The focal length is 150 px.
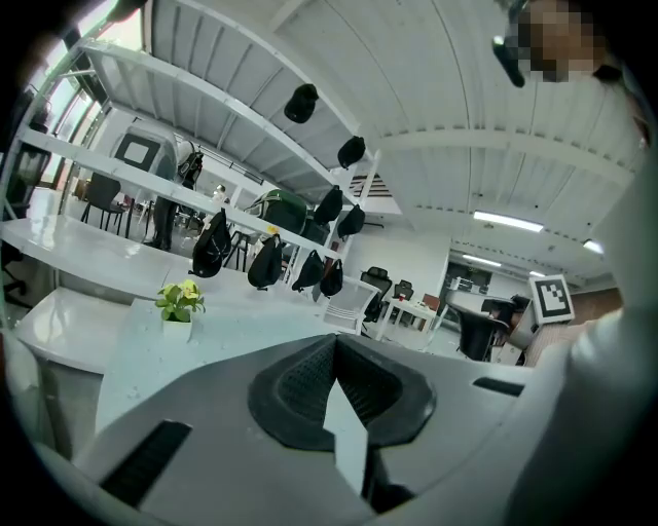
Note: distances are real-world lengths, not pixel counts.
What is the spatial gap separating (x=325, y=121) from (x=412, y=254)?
13.971 feet

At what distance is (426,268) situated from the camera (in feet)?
13.18

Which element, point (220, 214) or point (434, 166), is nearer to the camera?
point (220, 214)

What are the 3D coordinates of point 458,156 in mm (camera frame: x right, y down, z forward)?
(1772, -1463, 1554)

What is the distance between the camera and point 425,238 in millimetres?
4150

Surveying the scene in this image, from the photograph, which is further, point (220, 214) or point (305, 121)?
point (305, 121)

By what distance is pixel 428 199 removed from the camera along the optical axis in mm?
2898

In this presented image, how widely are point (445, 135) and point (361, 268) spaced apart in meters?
4.12

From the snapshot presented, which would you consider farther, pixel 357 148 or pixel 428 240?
pixel 428 240

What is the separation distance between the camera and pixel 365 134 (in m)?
1.72

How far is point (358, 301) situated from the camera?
4.404 feet

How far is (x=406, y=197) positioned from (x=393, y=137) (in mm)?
1573

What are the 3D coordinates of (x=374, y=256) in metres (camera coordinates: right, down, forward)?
(1.398, -0.154, 4.853)

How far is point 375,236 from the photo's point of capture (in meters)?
4.99

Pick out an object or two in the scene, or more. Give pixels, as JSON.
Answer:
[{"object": "plain white paper strip", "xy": [351, 431]}]

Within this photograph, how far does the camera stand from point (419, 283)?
13.216 feet

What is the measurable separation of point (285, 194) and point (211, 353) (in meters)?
0.85

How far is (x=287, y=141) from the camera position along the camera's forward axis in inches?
24.57
